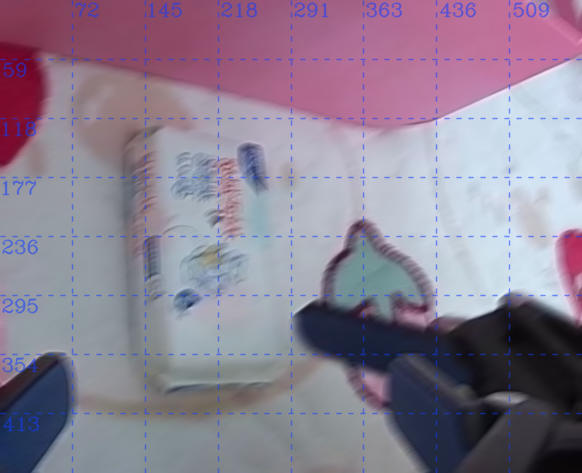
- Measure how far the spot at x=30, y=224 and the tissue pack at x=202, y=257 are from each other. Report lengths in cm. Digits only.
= 5.4
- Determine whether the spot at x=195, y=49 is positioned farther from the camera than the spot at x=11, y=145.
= yep
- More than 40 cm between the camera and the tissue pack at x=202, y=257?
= nope
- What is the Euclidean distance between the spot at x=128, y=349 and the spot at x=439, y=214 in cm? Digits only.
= 18.2
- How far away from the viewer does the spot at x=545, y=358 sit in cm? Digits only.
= 17.9
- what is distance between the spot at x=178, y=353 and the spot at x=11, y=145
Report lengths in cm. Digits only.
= 8.1
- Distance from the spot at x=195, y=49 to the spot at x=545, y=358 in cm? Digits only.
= 15.0
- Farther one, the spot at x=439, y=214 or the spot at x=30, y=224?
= spot at x=439, y=214
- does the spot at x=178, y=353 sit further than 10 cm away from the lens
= yep
